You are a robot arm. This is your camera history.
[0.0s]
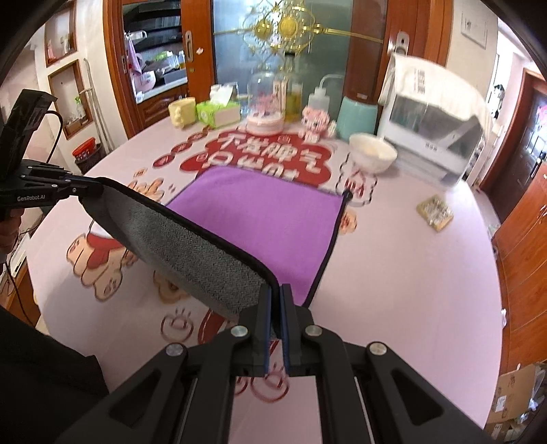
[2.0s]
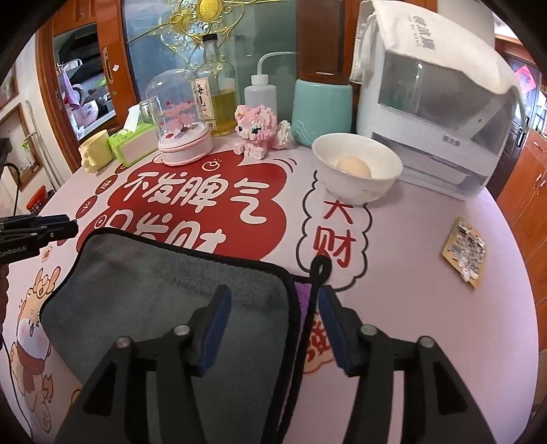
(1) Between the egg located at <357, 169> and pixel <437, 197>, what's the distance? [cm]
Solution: 18.0 cm
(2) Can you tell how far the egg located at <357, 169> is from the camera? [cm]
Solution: 23.0 cm
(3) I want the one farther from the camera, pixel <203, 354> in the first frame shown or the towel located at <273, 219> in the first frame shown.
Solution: the towel located at <273, 219> in the first frame shown
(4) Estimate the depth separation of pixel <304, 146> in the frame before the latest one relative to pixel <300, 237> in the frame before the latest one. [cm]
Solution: 18.2 cm
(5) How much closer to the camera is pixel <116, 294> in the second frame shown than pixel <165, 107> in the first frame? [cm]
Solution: 111.7 cm
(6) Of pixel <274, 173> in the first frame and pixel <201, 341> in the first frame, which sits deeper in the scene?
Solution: pixel <274, 173> in the first frame
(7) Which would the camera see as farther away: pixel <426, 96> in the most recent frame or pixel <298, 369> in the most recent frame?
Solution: pixel <426, 96> in the most recent frame
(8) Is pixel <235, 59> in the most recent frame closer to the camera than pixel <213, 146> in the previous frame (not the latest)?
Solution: yes
